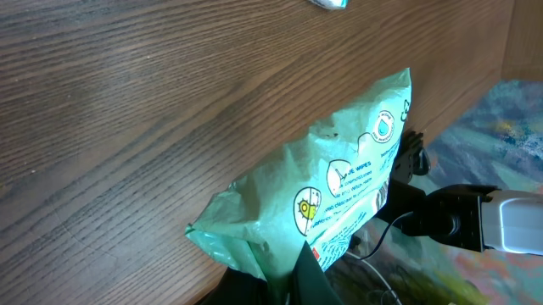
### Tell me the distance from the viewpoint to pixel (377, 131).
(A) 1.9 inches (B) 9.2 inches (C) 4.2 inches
(C)

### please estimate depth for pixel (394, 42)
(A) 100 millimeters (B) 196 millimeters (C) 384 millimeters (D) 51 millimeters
(C)

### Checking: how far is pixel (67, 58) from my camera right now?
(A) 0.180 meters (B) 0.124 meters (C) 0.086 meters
(A)

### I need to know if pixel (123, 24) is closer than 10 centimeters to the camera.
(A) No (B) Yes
(A)

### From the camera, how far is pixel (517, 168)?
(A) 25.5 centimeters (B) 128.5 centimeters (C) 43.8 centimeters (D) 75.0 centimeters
(D)

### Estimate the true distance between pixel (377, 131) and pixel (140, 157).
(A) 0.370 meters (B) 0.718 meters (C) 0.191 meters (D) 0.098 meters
(C)

